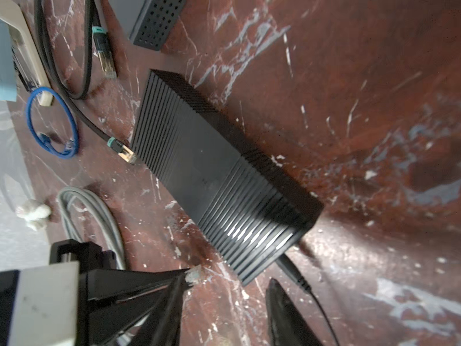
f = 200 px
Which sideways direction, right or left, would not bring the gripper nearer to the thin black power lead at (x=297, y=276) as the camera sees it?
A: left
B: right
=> A
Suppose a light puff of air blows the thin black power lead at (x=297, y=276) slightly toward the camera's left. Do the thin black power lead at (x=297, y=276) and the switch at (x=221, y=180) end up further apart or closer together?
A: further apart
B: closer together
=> B
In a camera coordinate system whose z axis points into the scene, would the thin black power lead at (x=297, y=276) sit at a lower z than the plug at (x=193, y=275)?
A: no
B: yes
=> B
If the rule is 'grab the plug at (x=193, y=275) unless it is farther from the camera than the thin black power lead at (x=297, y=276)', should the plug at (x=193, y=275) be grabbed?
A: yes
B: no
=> B
